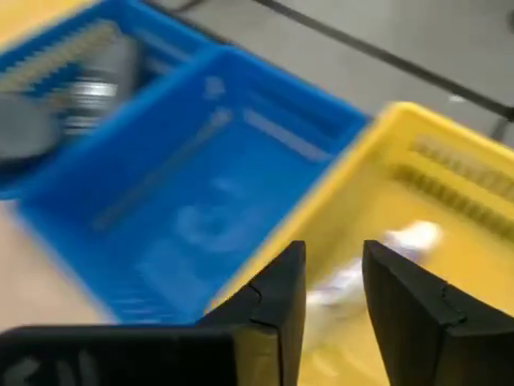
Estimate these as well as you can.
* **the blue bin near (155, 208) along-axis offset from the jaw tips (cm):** 11.4
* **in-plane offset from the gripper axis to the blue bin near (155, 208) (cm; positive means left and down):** +10.6, +3.3
